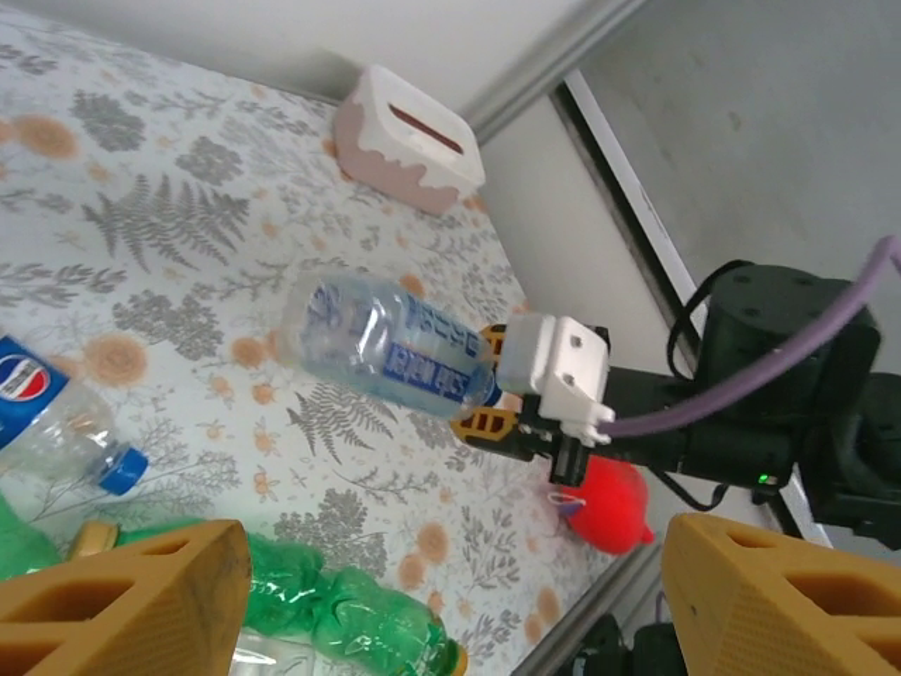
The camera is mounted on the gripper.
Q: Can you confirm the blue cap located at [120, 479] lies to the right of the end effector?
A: no
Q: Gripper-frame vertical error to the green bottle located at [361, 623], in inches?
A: 11.0 inches down
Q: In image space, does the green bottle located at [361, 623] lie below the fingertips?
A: yes
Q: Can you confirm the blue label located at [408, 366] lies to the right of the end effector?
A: no
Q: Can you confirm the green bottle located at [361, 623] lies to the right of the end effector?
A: no
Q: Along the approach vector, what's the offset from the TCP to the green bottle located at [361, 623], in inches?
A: ~7.8 inches
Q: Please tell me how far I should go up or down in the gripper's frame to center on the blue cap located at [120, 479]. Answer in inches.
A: 6.2 inches down
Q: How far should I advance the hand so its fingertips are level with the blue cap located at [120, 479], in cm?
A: ~20.5 centimetres
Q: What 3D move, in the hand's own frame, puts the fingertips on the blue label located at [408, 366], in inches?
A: 0.8 inches left, 2.1 inches down, 6.5 inches forward
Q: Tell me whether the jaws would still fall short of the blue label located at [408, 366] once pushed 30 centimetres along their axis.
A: no
